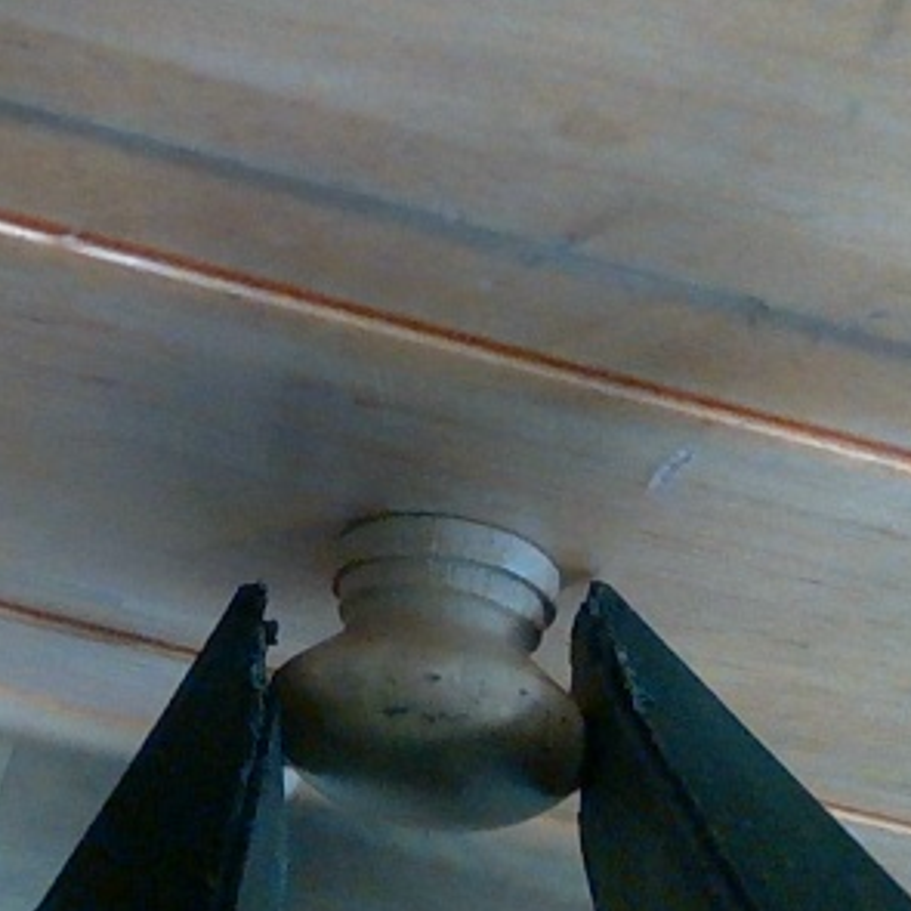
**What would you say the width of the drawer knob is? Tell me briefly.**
About 0.7 inches.

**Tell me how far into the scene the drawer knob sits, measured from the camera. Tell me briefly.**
Roughly 3.3 inches.

